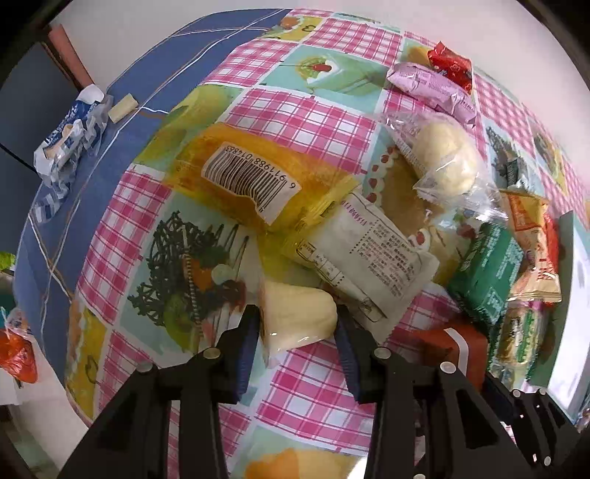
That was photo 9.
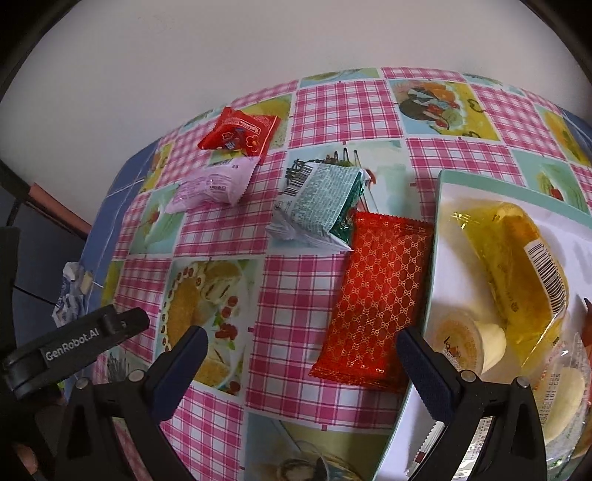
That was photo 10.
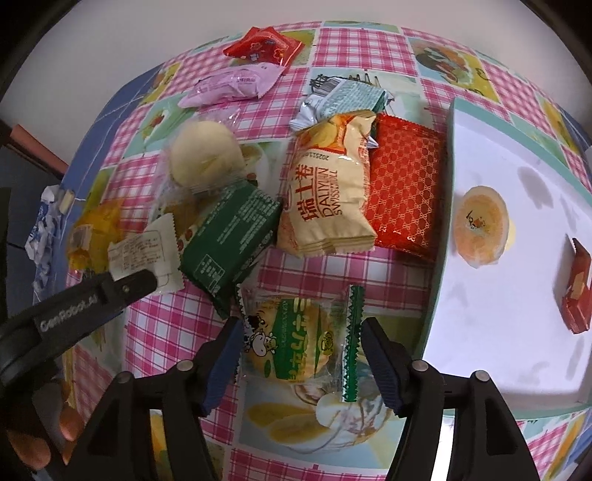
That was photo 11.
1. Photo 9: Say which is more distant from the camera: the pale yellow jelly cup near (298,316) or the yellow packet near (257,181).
The yellow packet
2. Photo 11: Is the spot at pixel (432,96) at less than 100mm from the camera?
No
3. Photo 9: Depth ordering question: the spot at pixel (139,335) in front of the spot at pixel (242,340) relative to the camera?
No
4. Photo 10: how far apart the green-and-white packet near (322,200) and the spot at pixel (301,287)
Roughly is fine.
62mm
